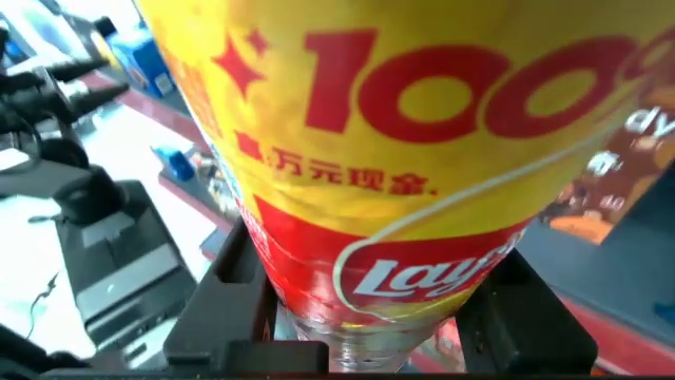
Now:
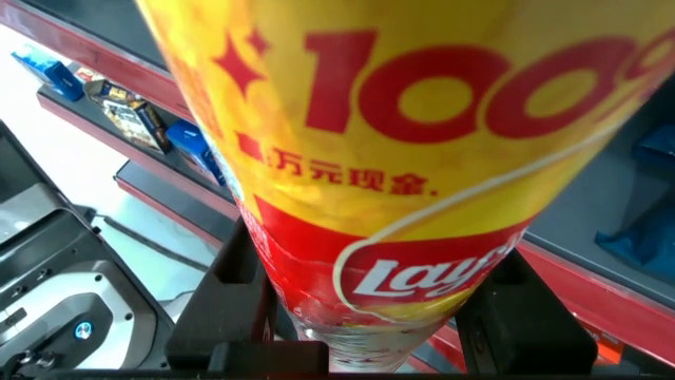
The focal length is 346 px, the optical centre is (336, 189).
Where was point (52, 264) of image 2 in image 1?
[168, 309]
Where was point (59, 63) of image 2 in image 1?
[178, 152]
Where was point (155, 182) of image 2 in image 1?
hidden
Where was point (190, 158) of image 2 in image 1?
hidden
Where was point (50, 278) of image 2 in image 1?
[165, 320]
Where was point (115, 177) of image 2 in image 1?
[200, 246]
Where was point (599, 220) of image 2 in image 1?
[661, 292]
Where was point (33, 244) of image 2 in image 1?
[156, 292]
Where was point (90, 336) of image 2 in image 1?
hidden
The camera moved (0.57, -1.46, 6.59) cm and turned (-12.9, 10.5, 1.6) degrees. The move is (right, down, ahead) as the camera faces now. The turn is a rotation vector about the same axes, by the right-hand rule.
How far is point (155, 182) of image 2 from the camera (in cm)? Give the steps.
Match in image 1: hidden, so can't triangulate
Depth by eye ~ 123.4 cm
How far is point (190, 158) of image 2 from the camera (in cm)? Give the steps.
Match in image 1: hidden, so can't triangulate
Depth by eye ~ 71.6 cm
